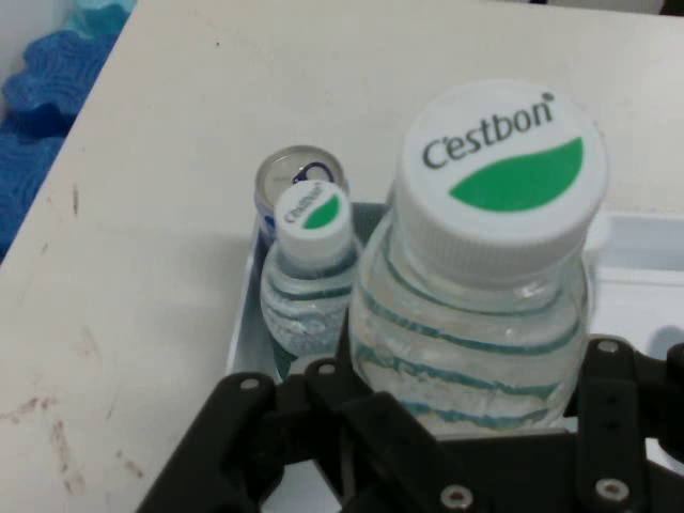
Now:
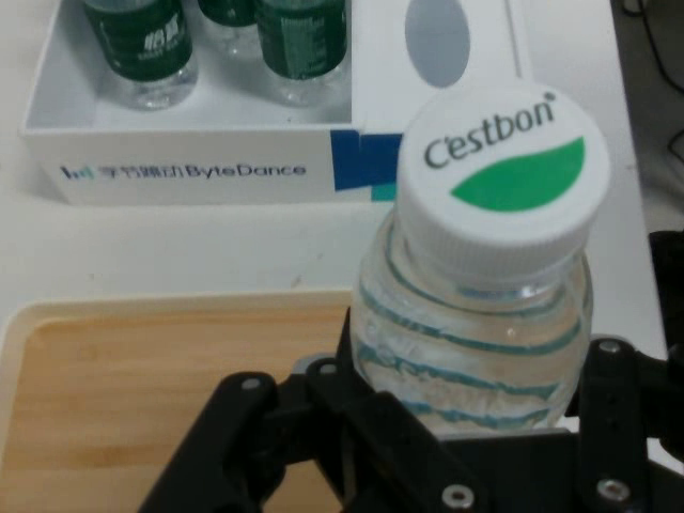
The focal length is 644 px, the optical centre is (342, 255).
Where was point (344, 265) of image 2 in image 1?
out of view
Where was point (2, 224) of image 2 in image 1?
out of view
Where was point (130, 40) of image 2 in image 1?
hidden
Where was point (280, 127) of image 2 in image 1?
out of view
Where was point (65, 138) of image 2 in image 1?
out of view
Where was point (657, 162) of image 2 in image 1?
out of view
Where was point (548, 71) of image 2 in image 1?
out of view
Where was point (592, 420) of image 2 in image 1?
on the gripper
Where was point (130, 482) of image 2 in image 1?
out of view
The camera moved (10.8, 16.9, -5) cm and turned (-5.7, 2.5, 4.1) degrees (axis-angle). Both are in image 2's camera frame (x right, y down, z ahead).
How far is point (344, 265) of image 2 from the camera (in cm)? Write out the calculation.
Match in image 1: out of view, so can't triangulate
Depth by eye ≈ 41.6 cm
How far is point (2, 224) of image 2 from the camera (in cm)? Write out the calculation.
Match in image 1: out of view, so can't triangulate
Depth by eye ≈ 43.6 cm
